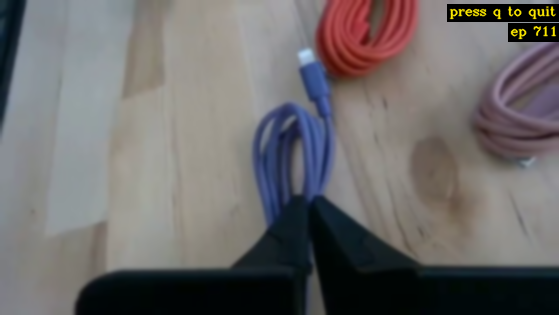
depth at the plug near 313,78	11.2 cm
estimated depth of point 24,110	16.0 cm
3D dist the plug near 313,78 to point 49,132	14.5 cm
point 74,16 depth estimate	17.3 cm
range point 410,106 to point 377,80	1.7 cm
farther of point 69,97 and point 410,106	point 69,97
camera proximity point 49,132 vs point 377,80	point 377,80
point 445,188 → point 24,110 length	21.8 cm
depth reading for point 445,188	9.7 cm
